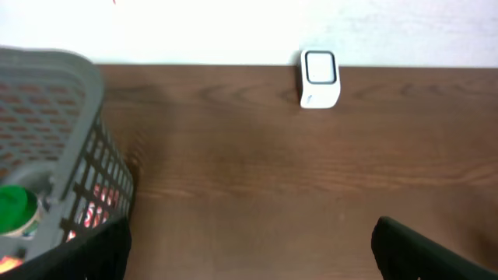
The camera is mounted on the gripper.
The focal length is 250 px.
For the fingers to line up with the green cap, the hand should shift 13.1 inches left.
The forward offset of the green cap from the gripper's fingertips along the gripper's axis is 8.3 inches.
